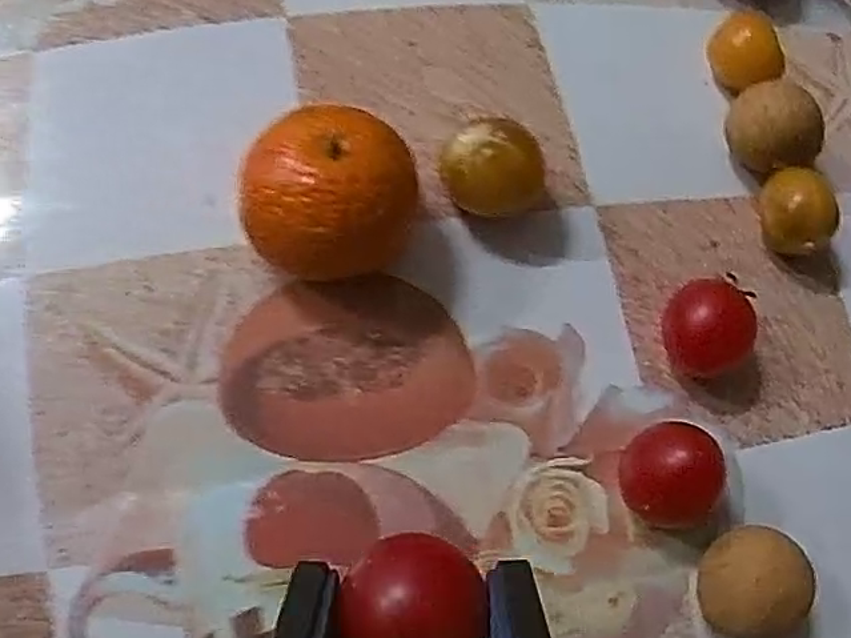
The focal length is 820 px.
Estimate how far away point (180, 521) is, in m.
0.157
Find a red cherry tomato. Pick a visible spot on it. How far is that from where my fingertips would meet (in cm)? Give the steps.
Where the fingertips would meet: at (411, 588), depth ≈ 13.1 cm
Red cherry tomato: at (674, 472), depth ≈ 15.3 cm
Forward = object depth - fingertip depth = 15.3 - 13.1 = 2.2 cm
Right of the fingertips ≈ 5.1 cm
Down from the fingertips ≈ -1.6 cm
Distance = sqrt(forward^2 + right^2 + down^2) = sqrt(2.2^2 + 5.1^2 + (-1.6)^2) = 5.8 cm
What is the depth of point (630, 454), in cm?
16.0
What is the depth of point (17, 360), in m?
0.161
